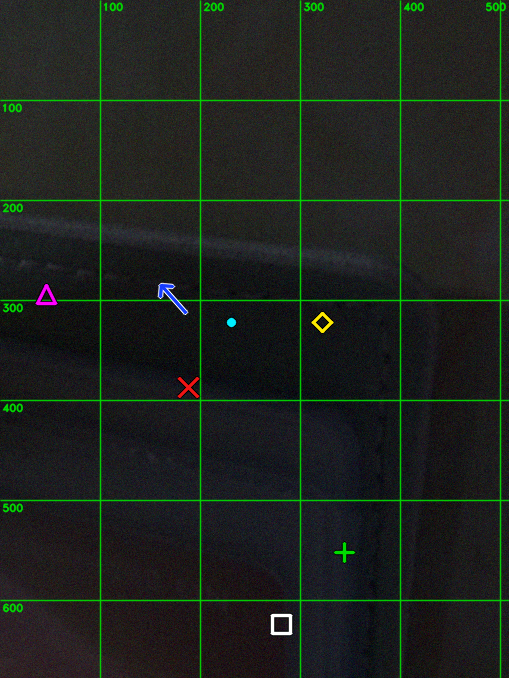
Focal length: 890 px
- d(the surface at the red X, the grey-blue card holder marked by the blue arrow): 0.9 centimetres
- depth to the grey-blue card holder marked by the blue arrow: 7.9 centimetres
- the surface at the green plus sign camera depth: 7.5 centimetres
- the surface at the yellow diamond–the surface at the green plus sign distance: 2.0 centimetres
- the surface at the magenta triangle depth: 8.4 centimetres
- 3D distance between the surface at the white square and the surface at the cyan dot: 2.8 centimetres
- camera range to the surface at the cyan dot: 7.7 centimetres
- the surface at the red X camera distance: 7.7 centimetres
